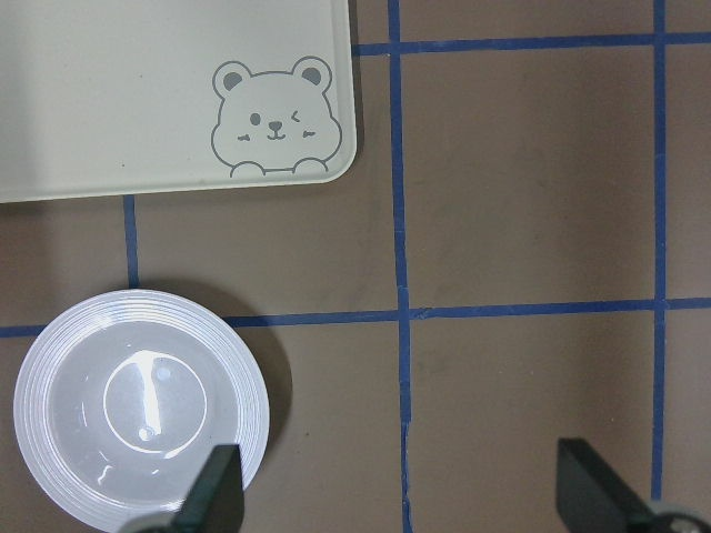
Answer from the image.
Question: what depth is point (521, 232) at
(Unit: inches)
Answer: 18.6 in

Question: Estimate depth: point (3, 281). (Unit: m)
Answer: 0.474 m

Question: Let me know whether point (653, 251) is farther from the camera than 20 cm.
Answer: Yep

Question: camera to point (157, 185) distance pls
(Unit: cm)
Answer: 46.4 cm

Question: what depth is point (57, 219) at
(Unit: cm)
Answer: 46.8 cm

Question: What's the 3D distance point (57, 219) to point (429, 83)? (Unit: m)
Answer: 0.357 m

